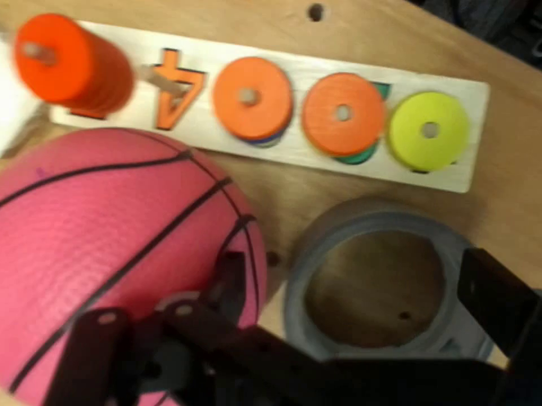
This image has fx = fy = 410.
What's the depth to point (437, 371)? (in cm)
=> ~9.1 cm.
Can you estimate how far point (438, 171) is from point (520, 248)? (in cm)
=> ~5.9 cm.
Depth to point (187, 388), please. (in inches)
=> ~4.5 in.
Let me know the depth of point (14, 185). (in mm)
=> ~131 mm.
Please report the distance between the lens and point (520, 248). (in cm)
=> ~20.9 cm.
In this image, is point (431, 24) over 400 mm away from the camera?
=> No.
